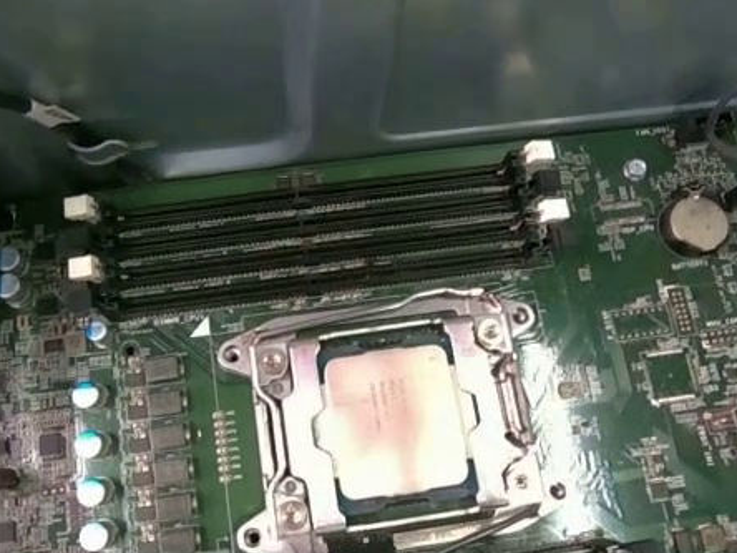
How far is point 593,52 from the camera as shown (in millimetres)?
199

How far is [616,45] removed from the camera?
0.197 m

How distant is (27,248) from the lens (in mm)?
211

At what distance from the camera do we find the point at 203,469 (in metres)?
0.195

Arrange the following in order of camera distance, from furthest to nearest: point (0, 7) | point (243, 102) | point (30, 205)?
point (30, 205), point (243, 102), point (0, 7)

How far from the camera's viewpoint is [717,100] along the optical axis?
240 millimetres

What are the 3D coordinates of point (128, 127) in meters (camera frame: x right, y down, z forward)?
(-0.072, -0.045, 0.195)

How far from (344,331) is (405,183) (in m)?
0.056

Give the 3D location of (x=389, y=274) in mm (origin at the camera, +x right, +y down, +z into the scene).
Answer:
(7, 0, 217)

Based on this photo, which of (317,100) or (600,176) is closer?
(317,100)

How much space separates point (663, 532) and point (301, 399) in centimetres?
11.9

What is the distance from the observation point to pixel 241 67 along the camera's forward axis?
0.582 feet

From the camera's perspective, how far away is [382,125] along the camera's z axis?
21.9 cm

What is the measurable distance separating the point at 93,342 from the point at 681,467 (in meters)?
0.190

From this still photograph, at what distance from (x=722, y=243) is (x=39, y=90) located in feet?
0.717

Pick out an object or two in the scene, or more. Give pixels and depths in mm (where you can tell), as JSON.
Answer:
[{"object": "thin lever wire", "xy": [478, 537]}, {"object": "cpu cover", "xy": [510, 406], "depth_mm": 205}]

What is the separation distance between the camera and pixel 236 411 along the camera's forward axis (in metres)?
0.201

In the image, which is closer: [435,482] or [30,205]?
[435,482]
